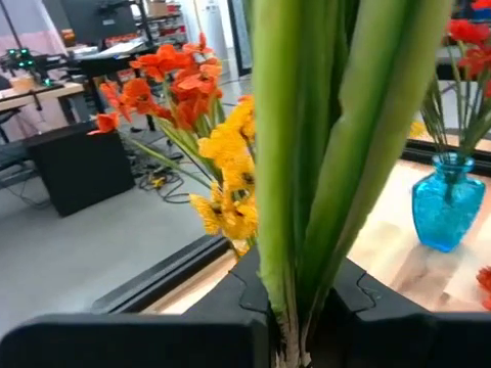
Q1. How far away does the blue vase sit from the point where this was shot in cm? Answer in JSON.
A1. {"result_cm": 41.6}

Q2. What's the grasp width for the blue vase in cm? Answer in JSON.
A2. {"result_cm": 8.5}

